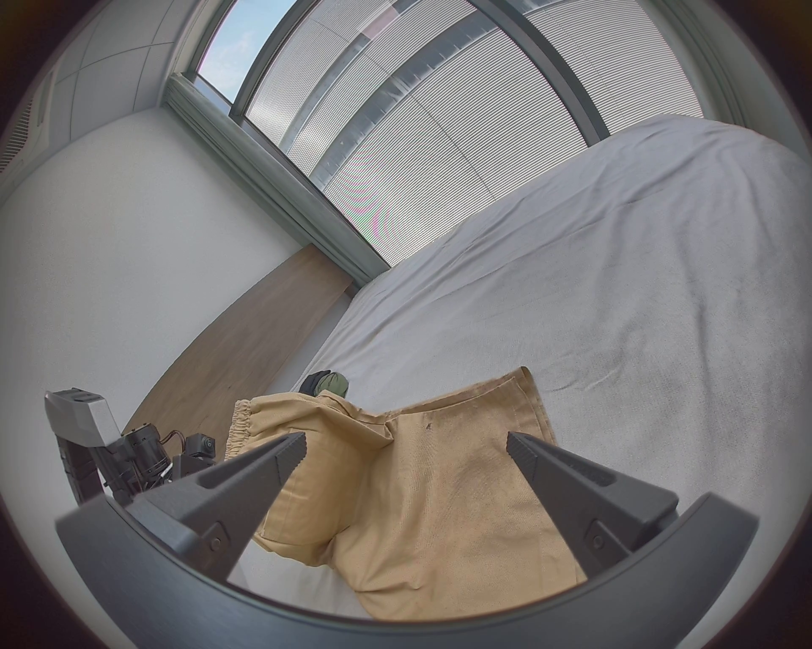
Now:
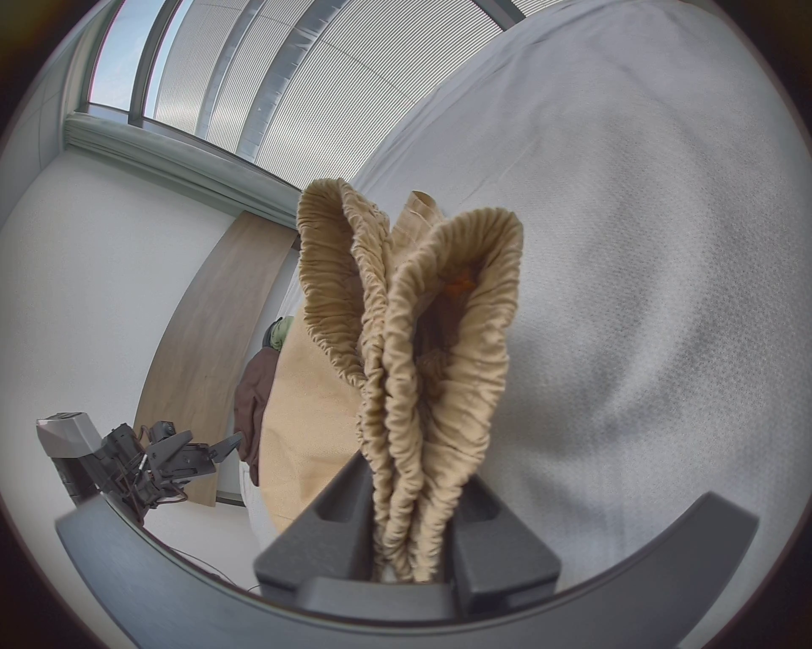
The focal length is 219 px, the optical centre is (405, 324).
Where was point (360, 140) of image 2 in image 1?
[435, 217]
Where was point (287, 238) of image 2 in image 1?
[342, 282]
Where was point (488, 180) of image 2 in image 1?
[577, 384]
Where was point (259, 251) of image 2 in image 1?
[314, 286]
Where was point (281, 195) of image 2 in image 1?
[349, 243]
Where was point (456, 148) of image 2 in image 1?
[552, 320]
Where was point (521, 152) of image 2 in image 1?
[605, 373]
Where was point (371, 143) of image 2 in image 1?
[444, 223]
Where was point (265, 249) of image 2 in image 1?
[320, 286]
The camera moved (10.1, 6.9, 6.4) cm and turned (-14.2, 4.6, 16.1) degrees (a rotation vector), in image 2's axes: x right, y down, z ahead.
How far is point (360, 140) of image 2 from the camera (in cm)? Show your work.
In image 1: (435, 217)
Lens distortion: too large to triangulate
Estimated depth: about 90.0 cm
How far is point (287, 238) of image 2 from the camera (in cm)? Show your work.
In image 1: (342, 282)
Lens distortion: too large to triangulate
Estimated depth: about 120.7 cm
